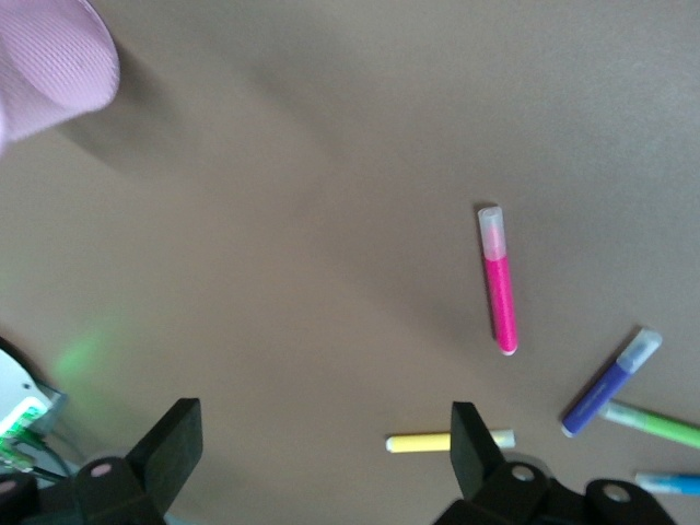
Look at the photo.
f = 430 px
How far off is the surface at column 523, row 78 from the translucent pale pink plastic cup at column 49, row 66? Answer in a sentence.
distance from the translucent pale pink plastic cup at column 49, row 66 to the surface at column 523, row 78 is roughly 263 millimetres

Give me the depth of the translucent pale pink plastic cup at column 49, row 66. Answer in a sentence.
The translucent pale pink plastic cup at column 49, row 66 appears at a camera distance of 232 millimetres.

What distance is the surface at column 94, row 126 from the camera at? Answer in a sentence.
From the lens, the surface at column 94, row 126 is about 304 millimetres away.

